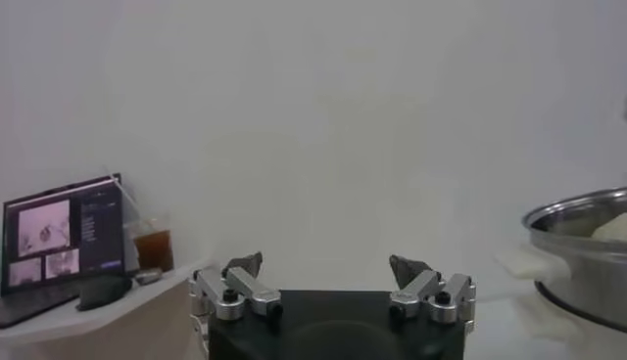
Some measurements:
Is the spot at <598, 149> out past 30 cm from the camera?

Yes

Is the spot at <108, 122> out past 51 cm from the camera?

Yes

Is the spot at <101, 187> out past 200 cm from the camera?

No

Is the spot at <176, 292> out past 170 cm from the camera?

No

